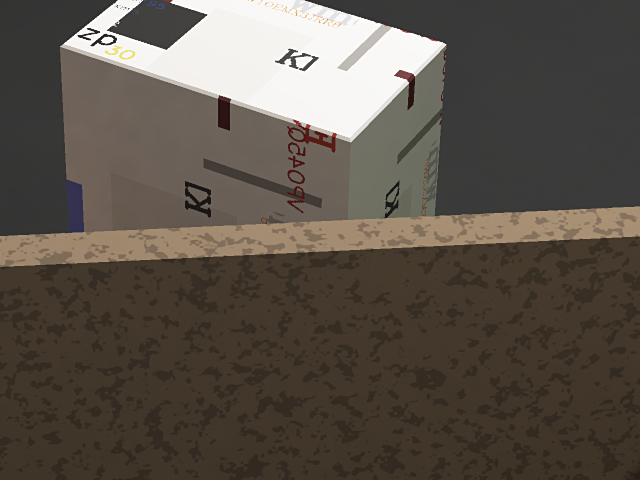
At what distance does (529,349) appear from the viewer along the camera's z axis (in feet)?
1.709

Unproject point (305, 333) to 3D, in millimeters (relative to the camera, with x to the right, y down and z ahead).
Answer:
(-3, 21, 510)

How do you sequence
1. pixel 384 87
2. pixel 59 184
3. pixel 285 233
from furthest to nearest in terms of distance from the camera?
pixel 59 184
pixel 384 87
pixel 285 233

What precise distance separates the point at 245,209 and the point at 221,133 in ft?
0.081

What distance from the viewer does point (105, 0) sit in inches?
39.74

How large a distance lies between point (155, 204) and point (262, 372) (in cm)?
15.4

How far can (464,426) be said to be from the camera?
533 mm

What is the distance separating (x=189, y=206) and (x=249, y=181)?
0.084ft

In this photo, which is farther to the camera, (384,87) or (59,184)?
(59,184)

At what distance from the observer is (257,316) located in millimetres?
506

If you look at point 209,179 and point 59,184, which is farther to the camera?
point 59,184

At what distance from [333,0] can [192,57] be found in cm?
38.0

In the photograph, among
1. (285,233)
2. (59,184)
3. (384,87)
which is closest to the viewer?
(285,233)

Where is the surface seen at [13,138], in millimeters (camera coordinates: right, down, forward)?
(-125, -41, 919)

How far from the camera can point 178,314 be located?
50.3cm

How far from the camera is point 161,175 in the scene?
65.3 cm

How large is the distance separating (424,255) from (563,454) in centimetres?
7.2

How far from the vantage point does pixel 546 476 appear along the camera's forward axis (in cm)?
54.6

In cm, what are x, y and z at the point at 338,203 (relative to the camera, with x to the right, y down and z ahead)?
(0.5, -1.0, 62.5)

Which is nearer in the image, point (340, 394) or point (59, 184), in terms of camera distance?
point (340, 394)

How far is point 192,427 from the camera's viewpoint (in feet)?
1.717

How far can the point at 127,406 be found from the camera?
51.7cm
